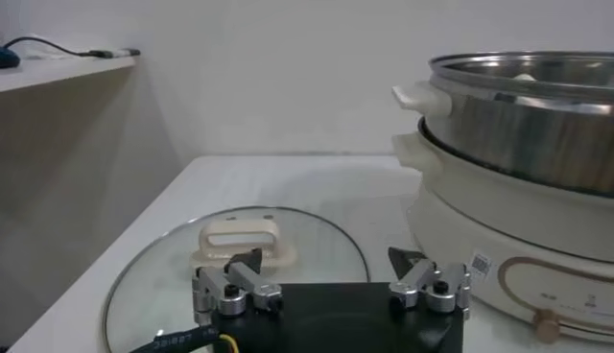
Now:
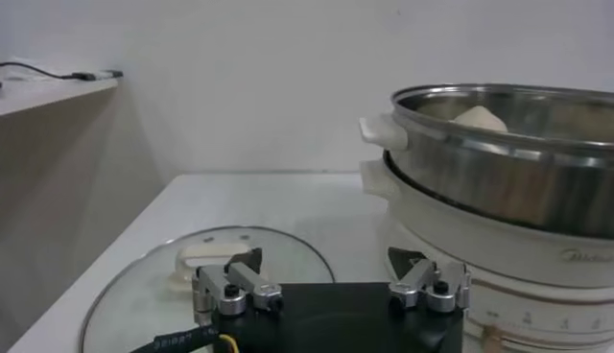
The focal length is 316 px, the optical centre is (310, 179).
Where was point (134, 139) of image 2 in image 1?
[152, 120]
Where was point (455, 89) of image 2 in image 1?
[498, 58]
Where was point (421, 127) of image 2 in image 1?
[466, 87]
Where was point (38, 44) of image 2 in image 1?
[55, 23]
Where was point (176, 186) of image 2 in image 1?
[195, 167]
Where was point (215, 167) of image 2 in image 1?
[234, 148]
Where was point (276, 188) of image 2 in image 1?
[298, 169]
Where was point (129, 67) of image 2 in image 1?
[145, 45]
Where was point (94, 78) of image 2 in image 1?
[111, 55]
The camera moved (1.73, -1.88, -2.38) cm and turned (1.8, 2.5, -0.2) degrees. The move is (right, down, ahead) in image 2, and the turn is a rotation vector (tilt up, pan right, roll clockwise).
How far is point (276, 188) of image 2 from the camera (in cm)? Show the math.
Match in image 1: (298, 169)
Lens distortion: small
Without the rotation = (298, 169) rotated by (-1.8, -2.5, 0.2) degrees = (284, 179)
Shift in y = 179 − 188 = -9 px, too small to triangulate
Depth ≈ 63.1 cm
